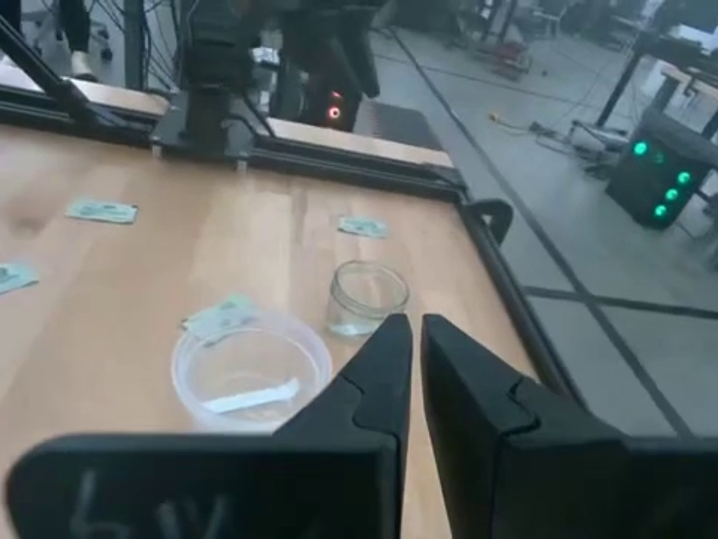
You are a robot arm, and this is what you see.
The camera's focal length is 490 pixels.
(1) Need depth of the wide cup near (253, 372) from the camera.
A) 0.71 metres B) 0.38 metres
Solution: B
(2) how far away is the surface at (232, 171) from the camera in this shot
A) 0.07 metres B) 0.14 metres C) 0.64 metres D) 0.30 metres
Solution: C
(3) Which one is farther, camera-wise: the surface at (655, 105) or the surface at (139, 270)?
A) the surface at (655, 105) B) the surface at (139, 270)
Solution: A
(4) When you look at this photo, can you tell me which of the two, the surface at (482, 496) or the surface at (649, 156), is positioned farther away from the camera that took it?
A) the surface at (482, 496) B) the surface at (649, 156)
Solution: B
